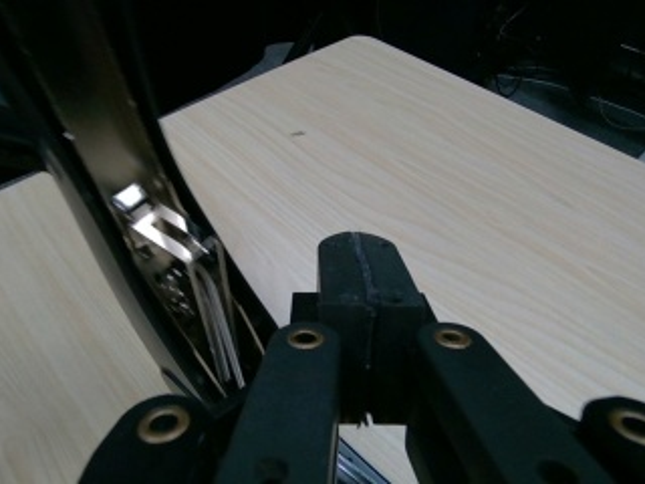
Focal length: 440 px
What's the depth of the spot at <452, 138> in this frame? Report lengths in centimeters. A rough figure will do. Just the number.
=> 43
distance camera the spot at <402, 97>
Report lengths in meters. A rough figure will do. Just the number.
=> 0.48
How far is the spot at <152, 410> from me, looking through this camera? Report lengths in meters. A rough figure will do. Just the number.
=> 0.06
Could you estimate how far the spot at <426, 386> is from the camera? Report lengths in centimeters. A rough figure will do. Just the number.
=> 7
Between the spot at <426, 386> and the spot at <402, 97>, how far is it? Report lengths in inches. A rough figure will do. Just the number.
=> 18
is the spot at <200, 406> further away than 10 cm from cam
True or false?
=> False.
